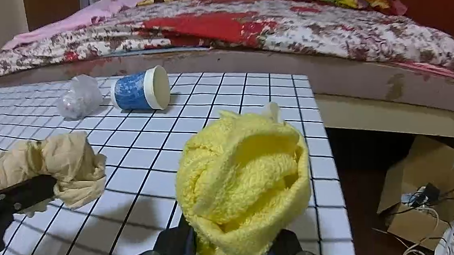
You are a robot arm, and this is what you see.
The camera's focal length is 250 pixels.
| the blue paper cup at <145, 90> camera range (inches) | 14.1 |
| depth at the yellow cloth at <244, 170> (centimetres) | 8.2 |
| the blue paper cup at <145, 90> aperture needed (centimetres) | 5.7 |
